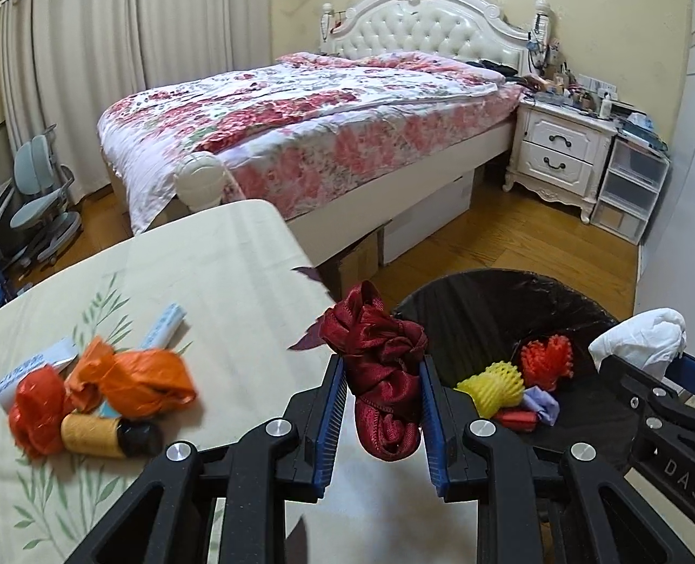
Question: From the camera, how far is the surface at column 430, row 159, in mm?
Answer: 1067

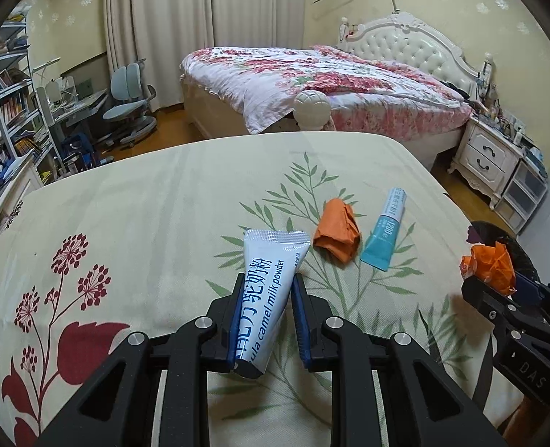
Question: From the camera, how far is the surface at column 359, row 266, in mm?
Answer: 156

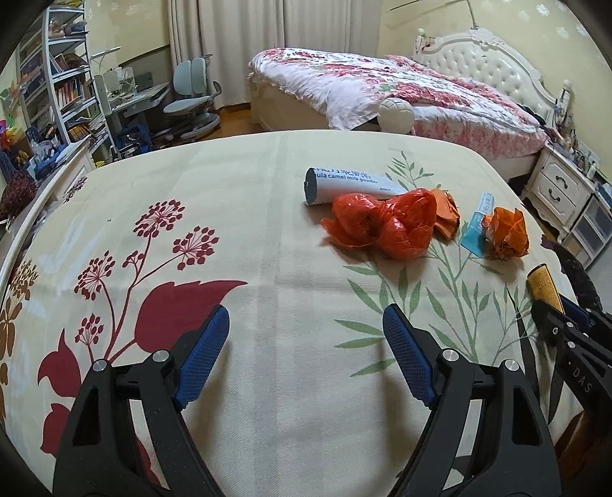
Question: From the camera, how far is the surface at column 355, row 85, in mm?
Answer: 553

